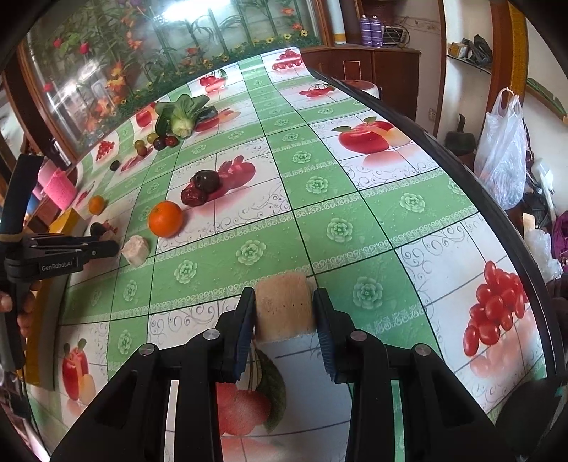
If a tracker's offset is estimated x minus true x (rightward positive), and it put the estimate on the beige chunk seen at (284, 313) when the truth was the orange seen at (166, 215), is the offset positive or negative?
positive
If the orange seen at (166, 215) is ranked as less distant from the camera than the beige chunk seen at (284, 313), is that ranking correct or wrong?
wrong
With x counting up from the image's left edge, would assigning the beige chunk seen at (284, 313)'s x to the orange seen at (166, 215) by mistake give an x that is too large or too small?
too large
